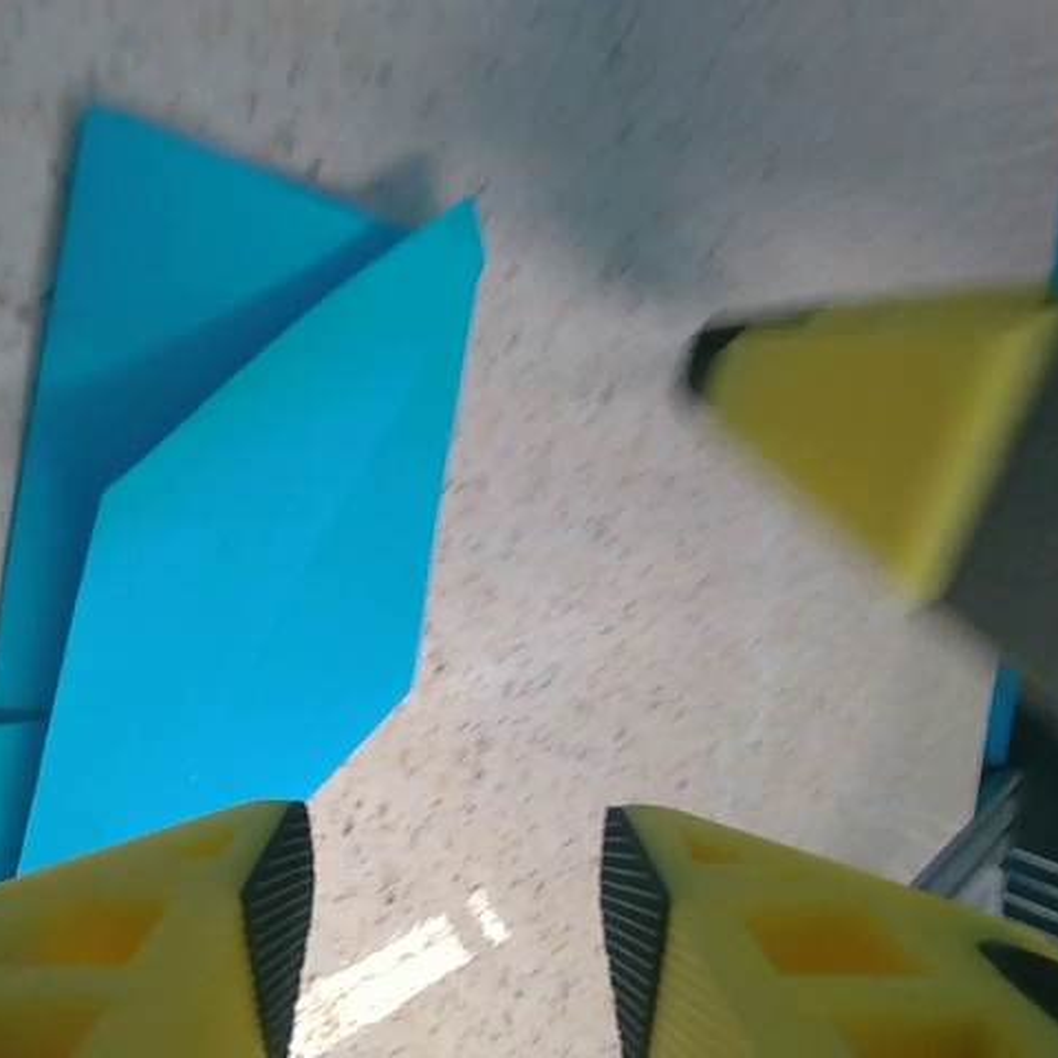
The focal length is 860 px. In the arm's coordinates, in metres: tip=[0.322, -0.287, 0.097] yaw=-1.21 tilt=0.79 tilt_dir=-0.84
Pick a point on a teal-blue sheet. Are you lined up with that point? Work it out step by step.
Teal-blue sheet: at (241, 417)
Spot straight below the gripper: (142, 650)
Error right in the picture ≈ 0.021 m
Error up in the picture ≈ 0.040 m
Picture right, in the arm's axes = (cos(yaw), sin(yaw)) = (cos(-1.21), sin(-1.21)) = (0.353, -0.936)
Picture up, in the arm's axes = (-sin(yaw), cos(yaw)) = (0.936, 0.353)
Move = error right · picture right + error up · picture up = 0.021 · (0.353, -0.936) + 0.040 · (0.936, 0.353) = (0.045, -0.006) m
Target = tip + move = (0.322, -0.287) + (0.045, -0.006) = (0.367, -0.293) m
Distance to move = √(0.045² + (-0.006)²) = 0.045 m
Lined up (within 0.02 m)? 0.045 ≥ 0.02, so no
